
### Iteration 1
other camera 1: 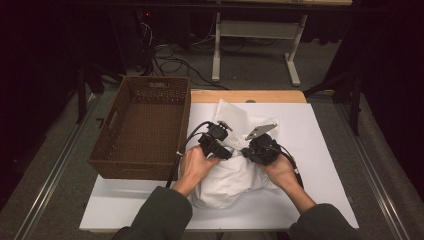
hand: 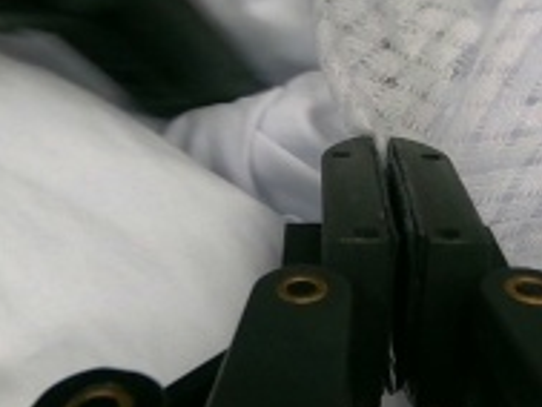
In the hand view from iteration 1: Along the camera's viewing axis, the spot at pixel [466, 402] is 3.2 in out.

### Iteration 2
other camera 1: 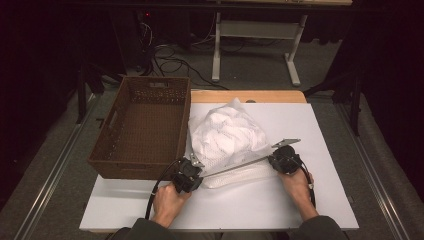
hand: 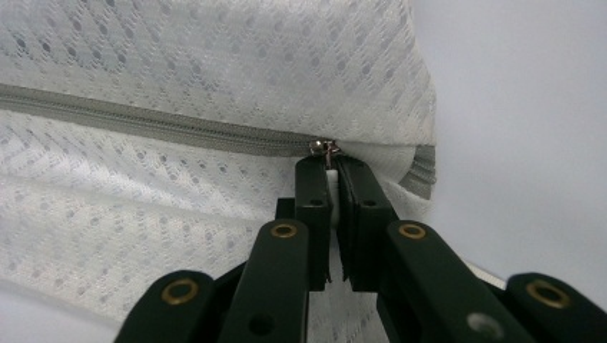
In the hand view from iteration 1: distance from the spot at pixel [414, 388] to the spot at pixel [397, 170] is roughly 1.4 in
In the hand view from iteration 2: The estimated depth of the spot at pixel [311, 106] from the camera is 4.0 in.
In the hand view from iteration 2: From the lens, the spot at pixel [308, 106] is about 4.0 in away.
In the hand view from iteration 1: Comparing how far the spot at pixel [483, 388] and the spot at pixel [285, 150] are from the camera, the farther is the spot at pixel [285, 150].
